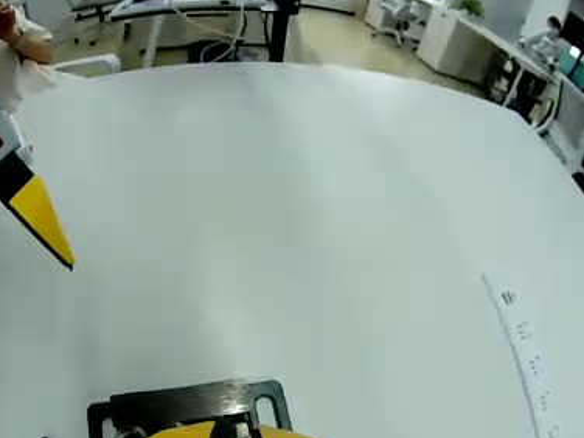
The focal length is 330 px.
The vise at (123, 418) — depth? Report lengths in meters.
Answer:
0.14 meters
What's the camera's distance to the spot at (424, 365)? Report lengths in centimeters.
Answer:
24 centimeters
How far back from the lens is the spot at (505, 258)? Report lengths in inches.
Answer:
14 inches
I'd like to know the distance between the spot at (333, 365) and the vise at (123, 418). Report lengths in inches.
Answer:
6 inches
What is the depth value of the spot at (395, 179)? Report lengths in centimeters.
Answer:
39 centimeters
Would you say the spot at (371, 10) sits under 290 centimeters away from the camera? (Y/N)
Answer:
N
